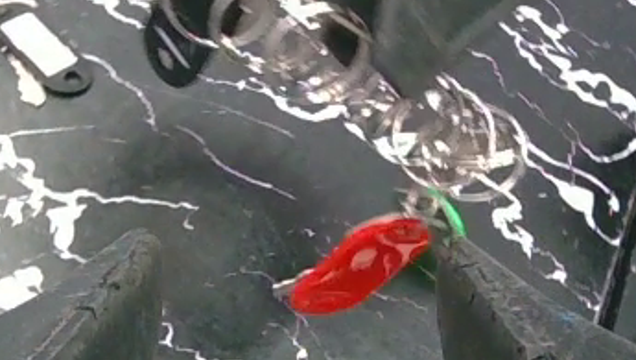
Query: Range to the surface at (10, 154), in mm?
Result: ~283 mm
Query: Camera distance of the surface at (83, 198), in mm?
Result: ~283 mm
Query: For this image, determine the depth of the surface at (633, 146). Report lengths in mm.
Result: ~394 mm
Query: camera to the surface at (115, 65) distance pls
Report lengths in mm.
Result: ~319 mm
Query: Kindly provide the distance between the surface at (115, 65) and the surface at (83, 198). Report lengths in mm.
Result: ~64 mm
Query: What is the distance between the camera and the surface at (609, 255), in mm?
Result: ~349 mm
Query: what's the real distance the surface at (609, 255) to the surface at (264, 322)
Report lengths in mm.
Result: ~162 mm
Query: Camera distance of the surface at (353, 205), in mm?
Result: ~319 mm
